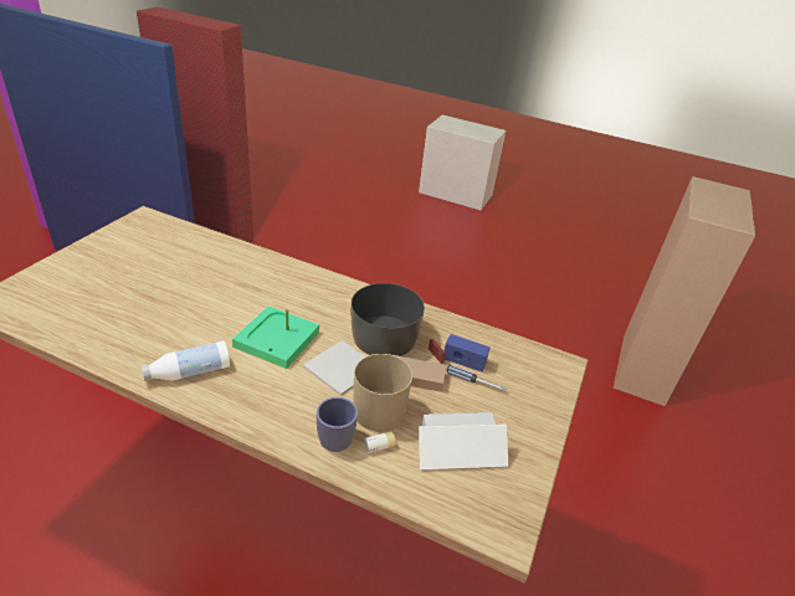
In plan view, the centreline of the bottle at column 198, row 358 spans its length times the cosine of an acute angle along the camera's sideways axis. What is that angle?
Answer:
27°
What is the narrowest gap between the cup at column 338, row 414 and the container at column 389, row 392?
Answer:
16 mm
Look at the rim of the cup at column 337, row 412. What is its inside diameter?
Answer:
64 mm
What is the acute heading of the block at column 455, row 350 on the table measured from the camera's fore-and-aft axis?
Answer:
72°
